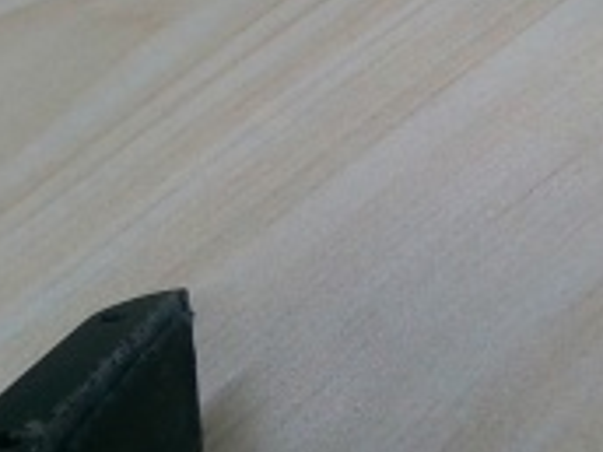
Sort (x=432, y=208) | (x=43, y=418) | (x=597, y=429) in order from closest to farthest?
(x=43, y=418)
(x=597, y=429)
(x=432, y=208)

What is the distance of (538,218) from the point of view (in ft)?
0.405

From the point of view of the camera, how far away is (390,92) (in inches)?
5.57

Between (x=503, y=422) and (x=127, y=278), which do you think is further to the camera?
(x=127, y=278)

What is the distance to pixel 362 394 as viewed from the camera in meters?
0.113

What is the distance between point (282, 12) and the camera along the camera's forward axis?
0.156 m

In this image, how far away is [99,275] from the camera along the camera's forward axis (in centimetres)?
13.0

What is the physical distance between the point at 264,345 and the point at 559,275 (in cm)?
4.8

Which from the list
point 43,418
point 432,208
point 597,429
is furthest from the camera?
point 432,208

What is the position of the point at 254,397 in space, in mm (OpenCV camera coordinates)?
(-7, 26, 115)

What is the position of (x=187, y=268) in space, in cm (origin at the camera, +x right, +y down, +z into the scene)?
(-1.8, 0.7, 12.9)

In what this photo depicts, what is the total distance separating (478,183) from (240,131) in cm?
4.4

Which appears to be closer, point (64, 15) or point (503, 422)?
point (503, 422)

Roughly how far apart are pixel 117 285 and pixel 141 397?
51 mm

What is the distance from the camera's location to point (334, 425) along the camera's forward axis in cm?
11.1

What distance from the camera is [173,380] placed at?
3.47 inches

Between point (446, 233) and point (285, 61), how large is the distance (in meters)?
0.048

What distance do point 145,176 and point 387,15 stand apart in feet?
0.183

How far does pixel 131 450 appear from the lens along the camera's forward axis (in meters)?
0.078

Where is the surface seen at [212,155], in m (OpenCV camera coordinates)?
(-0.015, -0.012, 0.140)

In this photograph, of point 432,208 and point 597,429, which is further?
point 432,208

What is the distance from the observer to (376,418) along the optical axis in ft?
0.362

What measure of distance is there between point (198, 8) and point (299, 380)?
0.267 feet
